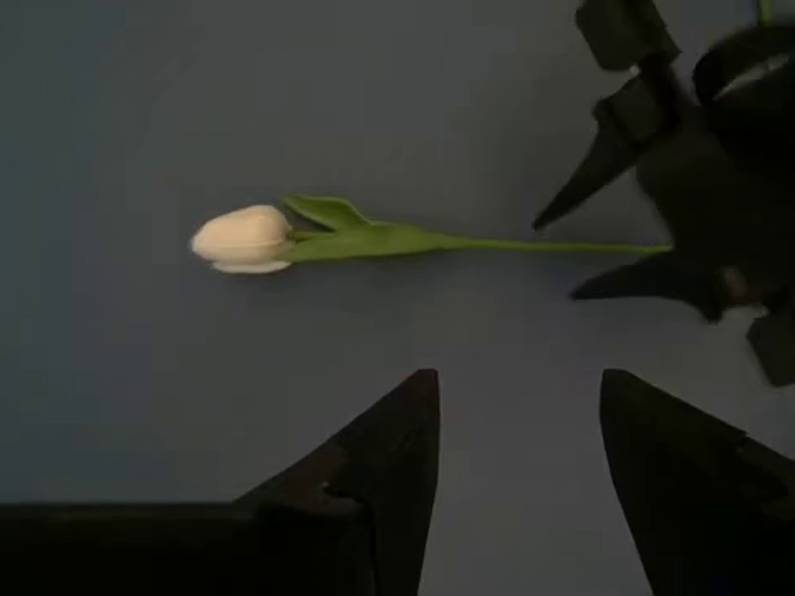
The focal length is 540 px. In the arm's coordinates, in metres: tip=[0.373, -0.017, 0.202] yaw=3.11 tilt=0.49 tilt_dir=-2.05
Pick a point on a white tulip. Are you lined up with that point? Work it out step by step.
White tulip: at (242, 235)
Where the gripper would land: (413, 367)
Error right in the image ≈ -0.087 m
Error up in the image ≈ 0.064 m
Image right, in the arm's axes = (cos(yaw), sin(yaw)) = (cos(3.11), sin(3.11)) = (-1.000, 0.032)
Image up, in the arm's axes = (-sin(yaw), cos(yaw)) = (-0.032, -1.000)
Move = error right * image right + error up * image up = -0.087 * (-1.000, 0.032) + 0.064 * (-0.032, -1.000) = (0.085, -0.067) m
Target = tip + move = (0.373, -0.017) + (0.085, -0.067) = (0.458, -0.084) m
Length of the move = sqrt(0.085^2 + (-0.067)^2) = 0.108 m
Lined up (within 0.02 m)? 0.108 >= 0.02, so no
